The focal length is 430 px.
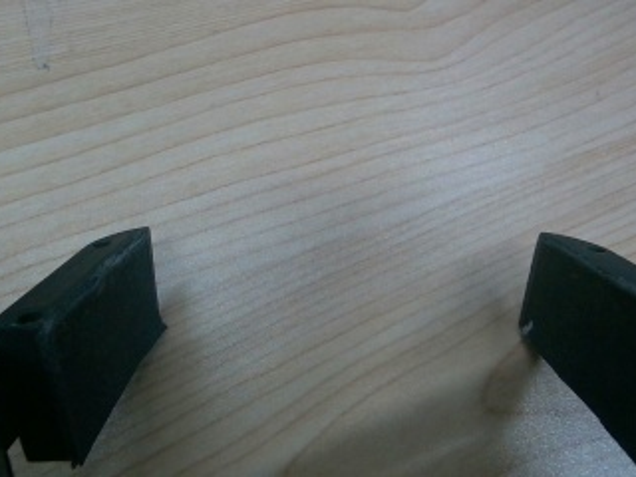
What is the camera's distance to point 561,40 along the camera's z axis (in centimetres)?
14.7

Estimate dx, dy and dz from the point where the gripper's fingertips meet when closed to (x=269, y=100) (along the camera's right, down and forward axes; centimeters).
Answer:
(-2.0, -4.9, 1.6)

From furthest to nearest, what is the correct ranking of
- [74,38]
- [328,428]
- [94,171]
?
1. [74,38]
2. [94,171]
3. [328,428]

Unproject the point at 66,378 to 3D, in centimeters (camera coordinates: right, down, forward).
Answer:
(-3.6, 2.0, 6.0)

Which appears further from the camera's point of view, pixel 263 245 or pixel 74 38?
pixel 74 38

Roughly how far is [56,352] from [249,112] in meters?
0.089

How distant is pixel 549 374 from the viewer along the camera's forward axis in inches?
3.89

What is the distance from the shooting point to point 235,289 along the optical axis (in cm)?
10.4

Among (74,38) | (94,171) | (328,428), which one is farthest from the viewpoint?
(74,38)

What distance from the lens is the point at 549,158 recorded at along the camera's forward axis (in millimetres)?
125

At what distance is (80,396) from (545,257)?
85 millimetres

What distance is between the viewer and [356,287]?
10.6cm

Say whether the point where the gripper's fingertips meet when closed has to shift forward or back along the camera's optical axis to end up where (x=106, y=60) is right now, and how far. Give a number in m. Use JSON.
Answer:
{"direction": "forward", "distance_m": 0.021}

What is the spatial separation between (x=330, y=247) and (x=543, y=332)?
0.050 metres

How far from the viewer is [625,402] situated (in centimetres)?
6.9

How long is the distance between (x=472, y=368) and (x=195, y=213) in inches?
3.04

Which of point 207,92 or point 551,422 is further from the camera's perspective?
point 207,92

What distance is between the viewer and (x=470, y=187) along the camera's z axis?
0.392ft

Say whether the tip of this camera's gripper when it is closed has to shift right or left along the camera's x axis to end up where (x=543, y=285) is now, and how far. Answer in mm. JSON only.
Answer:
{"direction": "right", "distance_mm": 39}

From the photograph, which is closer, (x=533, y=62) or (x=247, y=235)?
(x=247, y=235)

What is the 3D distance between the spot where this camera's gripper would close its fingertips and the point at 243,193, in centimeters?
3.2

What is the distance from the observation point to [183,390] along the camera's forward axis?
93 mm

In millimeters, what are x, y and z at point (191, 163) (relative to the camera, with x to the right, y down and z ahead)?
(-35, -21, 119)

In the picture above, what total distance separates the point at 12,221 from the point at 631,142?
0.174 meters

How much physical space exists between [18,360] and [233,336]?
0.047 meters

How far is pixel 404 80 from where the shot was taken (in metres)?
0.136

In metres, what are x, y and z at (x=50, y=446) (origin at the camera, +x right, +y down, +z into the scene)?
(-0.040, 0.031, 0.062)
